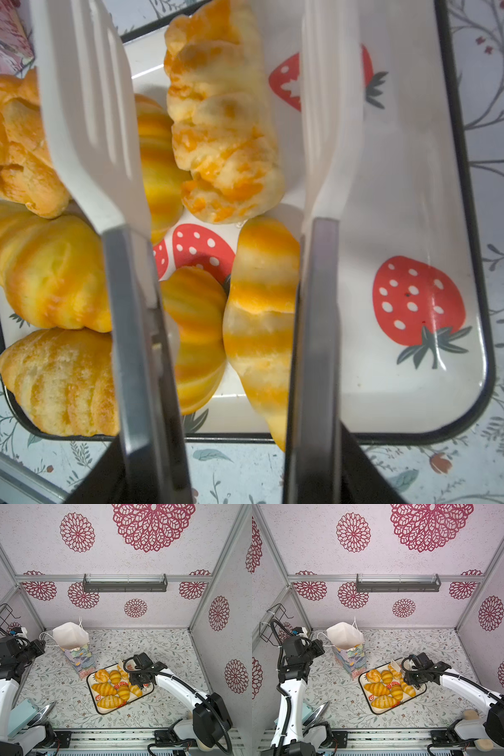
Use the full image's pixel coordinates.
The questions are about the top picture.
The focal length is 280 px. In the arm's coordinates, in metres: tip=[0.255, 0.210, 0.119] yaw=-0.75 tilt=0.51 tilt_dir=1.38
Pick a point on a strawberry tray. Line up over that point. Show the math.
Strawberry tray: pixel (415, 196)
Spot straight below the gripper: (263, 340)
Gap right in the image ≈ 0.080 m
Gap up in the image ≈ 0.074 m
Image right, in the arm's axes = (cos(yaw), sin(yaw)) = (cos(-0.75), sin(-0.75)) = (0.732, -0.682)
Image up, in the arm's axes = (-sin(yaw), cos(yaw)) = (0.682, 0.732)
Move = gap right × image right + gap up × image up = 0.080 × (0.732, -0.682) + 0.074 × (0.682, 0.732) = (0.109, 0.000) m
New position = tip + move = (0.255, 0.210) + (0.109, 0.000) = (0.364, 0.210) m
Length of the move = √(0.109² + 0.000²) = 0.109 m
Already lined up (within 0.02 m)? 0.109 ≥ 0.02, so no
